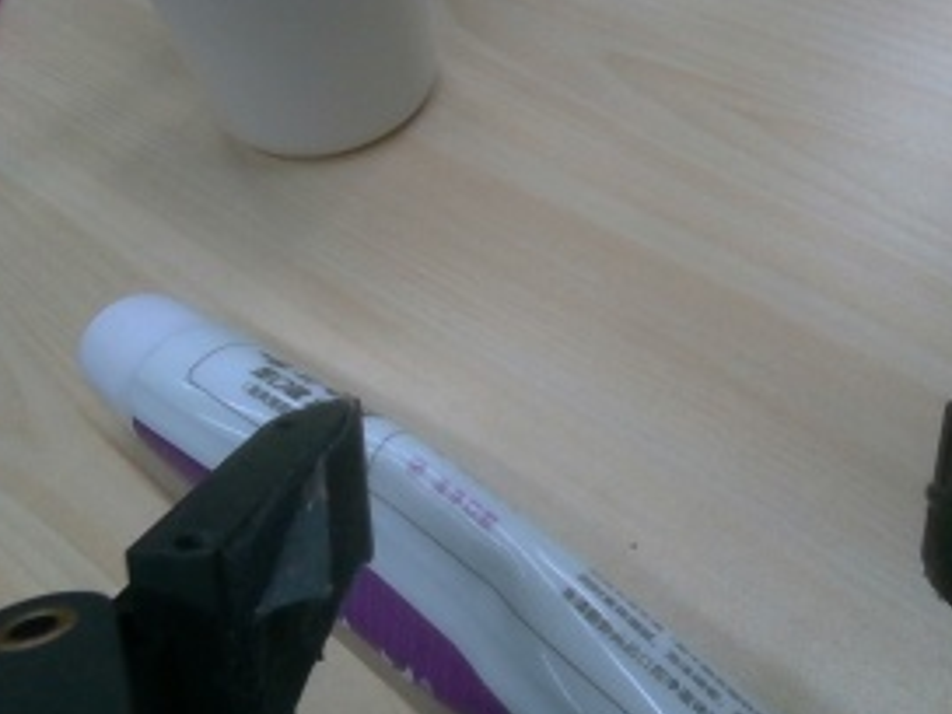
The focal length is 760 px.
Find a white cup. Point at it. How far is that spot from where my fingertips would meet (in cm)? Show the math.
Where the fingertips would meet: pixel (636, 446), depth: about 11.2 cm
White cup: pixel (302, 40), depth: about 19.2 cm
Ahead = object depth - fingertip depth = 19.2 - 11.2 = 8.0 cm
Right of the fingertips: about -7.8 cm
Down from the fingertips: about -9.8 cm
Total distance = sqrt(ahead^2 + right^2 + down^2) = sqrt(8.0^2 + (-7.8)^2 + (-9.8)^2) = 14.9 cm
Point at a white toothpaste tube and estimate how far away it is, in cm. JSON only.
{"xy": [491, 617], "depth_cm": 12.0}
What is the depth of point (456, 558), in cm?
12.4
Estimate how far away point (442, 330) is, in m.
0.188
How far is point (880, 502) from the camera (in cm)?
15.8
